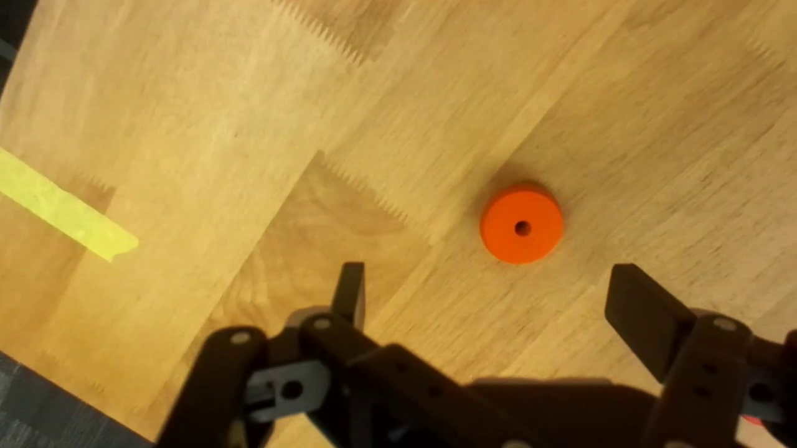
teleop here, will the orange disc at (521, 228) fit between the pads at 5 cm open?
yep
